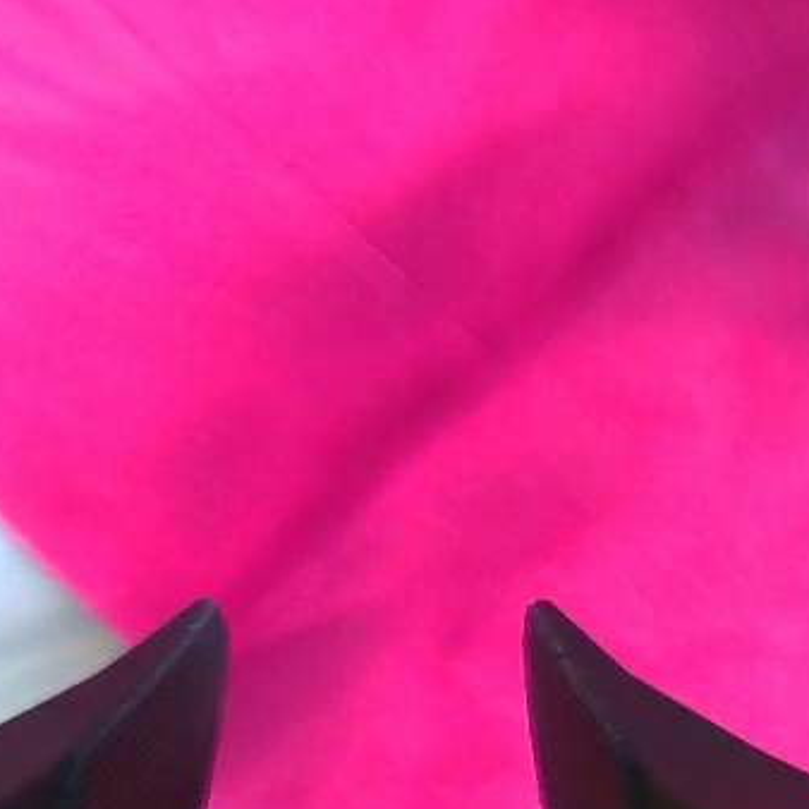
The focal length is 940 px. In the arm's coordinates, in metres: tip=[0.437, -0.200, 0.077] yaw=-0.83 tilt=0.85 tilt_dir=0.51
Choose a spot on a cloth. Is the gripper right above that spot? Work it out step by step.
Cloth: pixel (369, 283)
Spot straight below the gripper: (321, 581)
Offset right in the image ≈ 0.009 m
Offset up in the image ≈ 0.061 m
Image right, in the arm's axes = (cos(yaw), sin(yaw)) = (cos(-0.83), sin(-0.83)) = (0.675, -0.738)
Image up, in the arm's axes = (-sin(yaw), cos(yaw)) = (0.738, 0.675)
Move = offset right * image right + offset up * image up = 0.009 * (0.675, -0.738) + 0.061 * (0.738, 0.675) = (0.051, 0.035) m
Target = tip + move = (0.437, -0.200) + (0.051, 0.035) = (0.488, -0.165) m
Length of the move = sqrt(0.051^2 + 0.035^2) = 0.062 m
Lined up (within 0.02 m)? 0.062 >= 0.02, so no
